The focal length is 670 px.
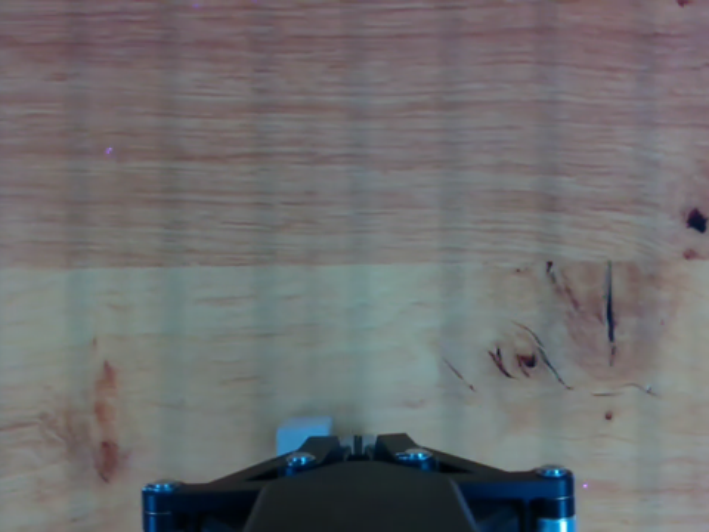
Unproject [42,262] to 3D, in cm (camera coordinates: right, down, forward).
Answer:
(-13.4, -0.2, 29.0)

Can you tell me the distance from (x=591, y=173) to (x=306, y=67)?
5.05 inches

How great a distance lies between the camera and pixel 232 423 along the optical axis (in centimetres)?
28.4

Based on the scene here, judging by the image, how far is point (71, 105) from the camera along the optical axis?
29.0 cm

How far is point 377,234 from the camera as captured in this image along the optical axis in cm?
28.3

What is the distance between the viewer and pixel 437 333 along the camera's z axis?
281 millimetres

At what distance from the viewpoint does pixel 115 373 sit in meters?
0.29

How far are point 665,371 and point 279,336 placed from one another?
16.2 centimetres

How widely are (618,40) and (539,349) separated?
0.435ft

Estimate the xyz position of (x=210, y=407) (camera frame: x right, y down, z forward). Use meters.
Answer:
(-0.061, 0.060, 0.285)

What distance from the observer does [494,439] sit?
0.28 metres

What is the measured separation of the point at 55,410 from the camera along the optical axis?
0.946 ft

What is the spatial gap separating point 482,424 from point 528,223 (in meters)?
0.09

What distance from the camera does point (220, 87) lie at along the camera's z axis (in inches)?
11.31

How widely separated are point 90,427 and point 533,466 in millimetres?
189

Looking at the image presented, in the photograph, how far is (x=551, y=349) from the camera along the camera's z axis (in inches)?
10.95

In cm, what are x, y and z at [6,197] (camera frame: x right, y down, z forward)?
(-15.0, -3.0, 29.1)

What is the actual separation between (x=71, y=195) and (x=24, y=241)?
0.093 ft
